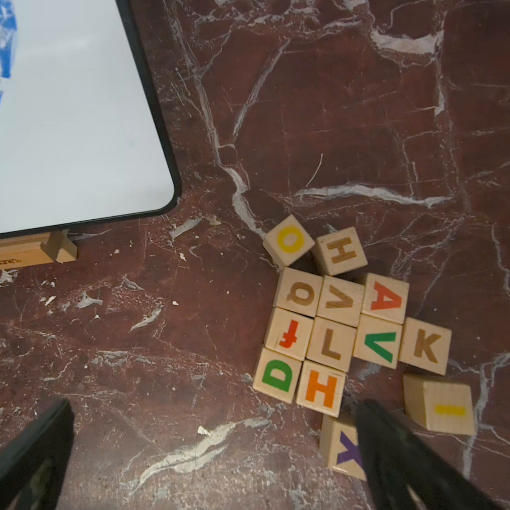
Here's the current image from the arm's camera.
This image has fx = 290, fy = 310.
Tell me whether the jaws would still fall short of the wooden stand at pixel x=39, y=248 once pushed 20 centimetres along their axis.
Options: No | Yes
No
gripper to the wooden stand at pixel x=39, y=248: go left or go right?
Options: left | right
left
